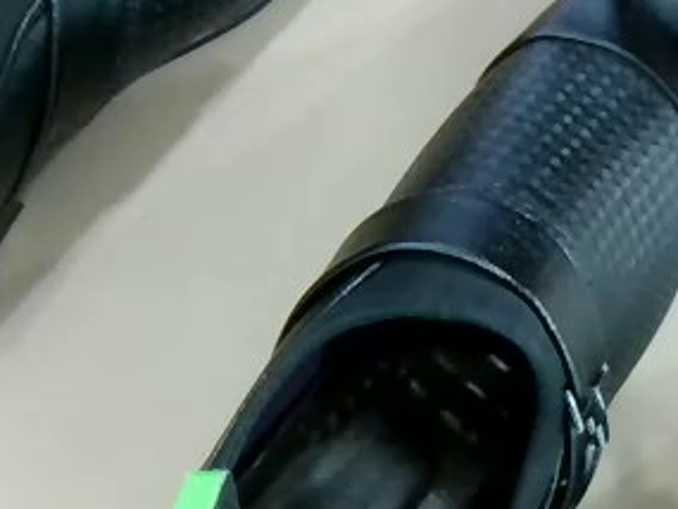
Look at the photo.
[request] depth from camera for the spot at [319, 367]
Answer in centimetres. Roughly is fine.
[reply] ~18 centimetres
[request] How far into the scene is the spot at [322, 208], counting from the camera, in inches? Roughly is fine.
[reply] ~10 inches
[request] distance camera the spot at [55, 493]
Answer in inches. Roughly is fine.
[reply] ~10 inches
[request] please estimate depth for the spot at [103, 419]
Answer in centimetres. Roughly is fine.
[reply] ~25 centimetres
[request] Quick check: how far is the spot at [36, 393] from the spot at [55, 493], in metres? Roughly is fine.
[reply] ~0.03 metres
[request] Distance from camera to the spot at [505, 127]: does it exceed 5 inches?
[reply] yep
